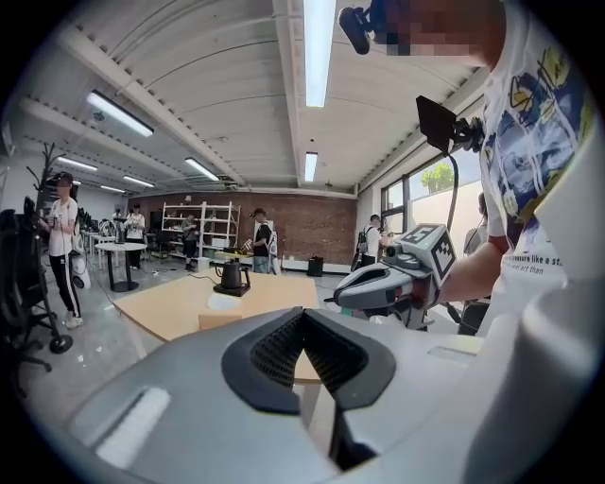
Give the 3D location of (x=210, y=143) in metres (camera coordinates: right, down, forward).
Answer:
(-1.839, -1.947, 2.242)

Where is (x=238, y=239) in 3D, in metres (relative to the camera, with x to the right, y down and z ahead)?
(-2.142, -0.015, 4.582)

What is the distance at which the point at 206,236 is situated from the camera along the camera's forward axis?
4284 mm

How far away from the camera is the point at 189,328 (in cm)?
41.4

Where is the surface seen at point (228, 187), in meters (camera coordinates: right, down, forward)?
(-2.500, -1.781, 4.363)

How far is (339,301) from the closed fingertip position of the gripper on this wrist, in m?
0.076

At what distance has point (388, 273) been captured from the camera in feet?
0.587

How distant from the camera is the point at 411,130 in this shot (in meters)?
1.528

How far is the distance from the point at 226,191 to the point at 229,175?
121.4cm

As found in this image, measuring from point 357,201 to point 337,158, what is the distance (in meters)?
1.976

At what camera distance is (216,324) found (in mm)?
434

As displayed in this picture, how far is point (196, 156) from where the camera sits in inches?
95.86

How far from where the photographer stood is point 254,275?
1.241 metres

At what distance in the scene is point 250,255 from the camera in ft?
8.032

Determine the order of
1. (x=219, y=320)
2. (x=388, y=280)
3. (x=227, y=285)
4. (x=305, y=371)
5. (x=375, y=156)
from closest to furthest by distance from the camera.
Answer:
(x=388, y=280) → (x=305, y=371) → (x=219, y=320) → (x=227, y=285) → (x=375, y=156)

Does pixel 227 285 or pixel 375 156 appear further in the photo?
pixel 375 156

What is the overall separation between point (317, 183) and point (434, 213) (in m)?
3.324

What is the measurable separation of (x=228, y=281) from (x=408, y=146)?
2.924m

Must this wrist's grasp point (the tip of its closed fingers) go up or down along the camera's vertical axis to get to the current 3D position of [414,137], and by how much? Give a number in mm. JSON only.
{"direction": "up", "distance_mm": 1612}

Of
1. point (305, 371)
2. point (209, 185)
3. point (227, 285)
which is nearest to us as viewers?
point (305, 371)

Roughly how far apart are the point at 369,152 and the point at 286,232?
3.149 m

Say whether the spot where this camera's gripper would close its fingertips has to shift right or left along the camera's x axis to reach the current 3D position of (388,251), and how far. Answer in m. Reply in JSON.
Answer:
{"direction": "right", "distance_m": 0.136}

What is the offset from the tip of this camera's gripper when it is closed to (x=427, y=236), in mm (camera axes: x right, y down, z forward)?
(165, -58, 49)

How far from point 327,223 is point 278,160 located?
94.31 inches

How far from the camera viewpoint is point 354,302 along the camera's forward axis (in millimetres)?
163

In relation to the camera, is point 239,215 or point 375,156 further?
point 239,215

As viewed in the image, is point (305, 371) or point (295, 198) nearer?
point (305, 371)
